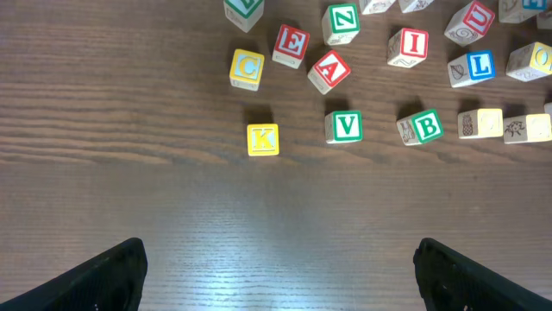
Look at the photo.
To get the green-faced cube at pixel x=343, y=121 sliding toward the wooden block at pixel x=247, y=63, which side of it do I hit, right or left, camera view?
right
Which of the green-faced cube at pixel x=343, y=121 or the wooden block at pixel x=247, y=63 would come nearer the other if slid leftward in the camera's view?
the green-faced cube
